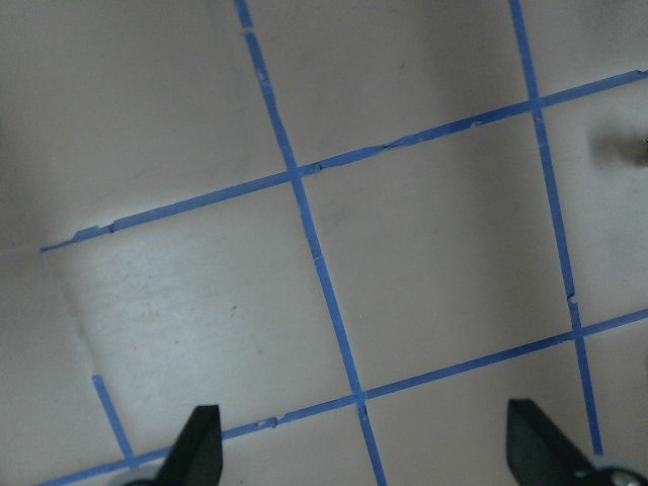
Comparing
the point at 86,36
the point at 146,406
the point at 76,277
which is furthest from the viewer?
the point at 146,406

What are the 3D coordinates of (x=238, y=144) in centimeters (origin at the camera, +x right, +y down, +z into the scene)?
(-8.1, -9.1, 43.5)

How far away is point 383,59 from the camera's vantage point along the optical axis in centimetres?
42.8

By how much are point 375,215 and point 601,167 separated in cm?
22.7

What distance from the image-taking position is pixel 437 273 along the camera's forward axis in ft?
1.547

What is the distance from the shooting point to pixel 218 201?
1.459 feet

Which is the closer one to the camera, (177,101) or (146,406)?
(177,101)

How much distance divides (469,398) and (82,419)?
1.319 ft

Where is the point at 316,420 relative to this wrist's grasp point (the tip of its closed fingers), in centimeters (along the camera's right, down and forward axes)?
(-2.2, 12.9, 33.5)

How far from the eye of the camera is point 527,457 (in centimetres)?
13.0

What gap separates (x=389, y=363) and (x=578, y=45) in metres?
0.356

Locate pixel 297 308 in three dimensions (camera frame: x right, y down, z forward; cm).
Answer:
(-2.9, 6.5, 47.0)

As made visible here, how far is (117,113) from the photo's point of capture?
0.424m

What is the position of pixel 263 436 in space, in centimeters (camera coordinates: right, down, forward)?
(-6.6, 20.4, 49.6)

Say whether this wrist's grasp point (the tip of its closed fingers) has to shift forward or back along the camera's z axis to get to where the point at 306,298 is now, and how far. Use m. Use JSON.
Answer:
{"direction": "forward", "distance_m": 0.308}

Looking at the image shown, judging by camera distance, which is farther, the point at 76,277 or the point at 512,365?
the point at 512,365

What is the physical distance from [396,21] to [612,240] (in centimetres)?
30.4

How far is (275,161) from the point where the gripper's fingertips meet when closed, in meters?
0.316

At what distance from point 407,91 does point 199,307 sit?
28.6 centimetres

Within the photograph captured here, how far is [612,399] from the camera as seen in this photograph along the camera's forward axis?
51.1 centimetres

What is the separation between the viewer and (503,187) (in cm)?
45.8

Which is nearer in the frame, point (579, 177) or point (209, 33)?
point (209, 33)

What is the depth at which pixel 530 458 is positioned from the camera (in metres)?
0.129

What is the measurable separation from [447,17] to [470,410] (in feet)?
1.291

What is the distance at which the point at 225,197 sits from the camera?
44.4 cm

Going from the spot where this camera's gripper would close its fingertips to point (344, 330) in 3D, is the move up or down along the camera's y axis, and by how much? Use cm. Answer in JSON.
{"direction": "down", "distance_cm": 3.1}

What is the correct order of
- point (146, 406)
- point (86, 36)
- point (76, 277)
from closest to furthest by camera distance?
point (86, 36)
point (76, 277)
point (146, 406)
